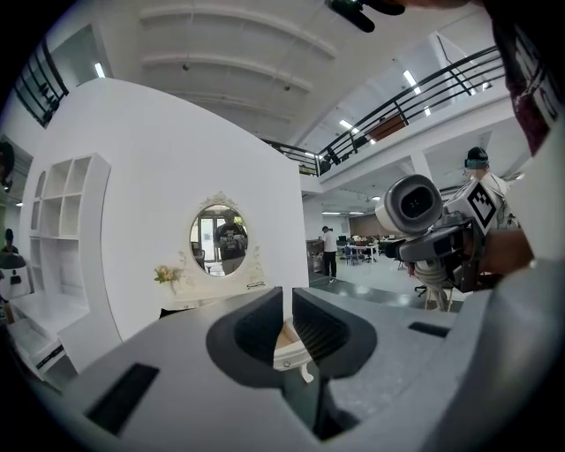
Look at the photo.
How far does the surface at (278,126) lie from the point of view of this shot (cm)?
Estimated at 457.5 centimeters.
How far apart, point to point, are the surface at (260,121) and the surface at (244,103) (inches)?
Around 36.3 inches, point to point.
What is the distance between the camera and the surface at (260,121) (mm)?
I'd estimate 4250 millimeters.
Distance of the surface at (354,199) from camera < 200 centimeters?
no
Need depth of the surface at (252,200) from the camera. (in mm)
1100 millimeters or so.
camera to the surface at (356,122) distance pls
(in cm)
Close to 413.3 centimeters.
